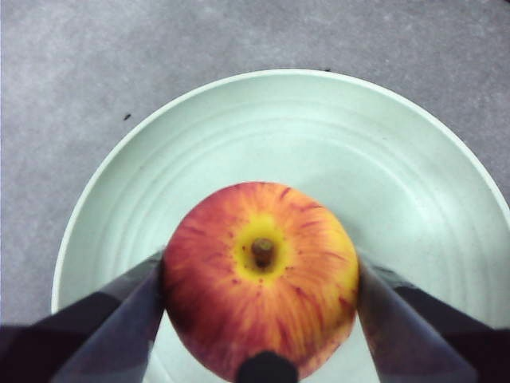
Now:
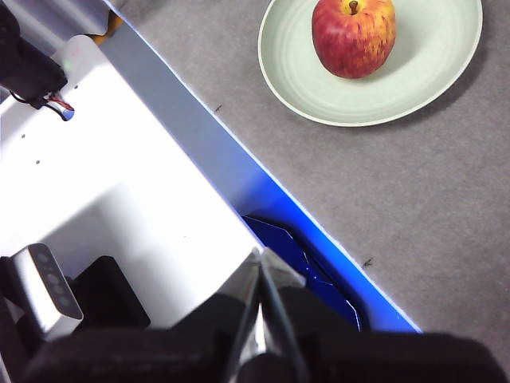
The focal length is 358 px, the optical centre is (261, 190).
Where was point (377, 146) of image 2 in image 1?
out of view
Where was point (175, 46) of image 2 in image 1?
out of view
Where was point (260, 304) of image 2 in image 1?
on the gripper
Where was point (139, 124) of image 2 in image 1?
out of view
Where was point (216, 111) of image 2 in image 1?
out of view
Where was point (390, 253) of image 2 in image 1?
out of view
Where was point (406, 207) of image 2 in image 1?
out of view
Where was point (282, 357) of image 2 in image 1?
on the gripper
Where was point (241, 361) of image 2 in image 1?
on the gripper
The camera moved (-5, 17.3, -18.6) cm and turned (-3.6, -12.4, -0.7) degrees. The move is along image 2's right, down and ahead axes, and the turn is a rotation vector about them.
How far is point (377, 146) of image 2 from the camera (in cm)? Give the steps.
In image 1: out of view, so can't triangulate
Estimated depth ≈ 32.6 cm
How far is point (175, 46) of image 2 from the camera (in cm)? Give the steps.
In image 1: out of view, so can't triangulate
Estimated depth ≈ 42.5 cm
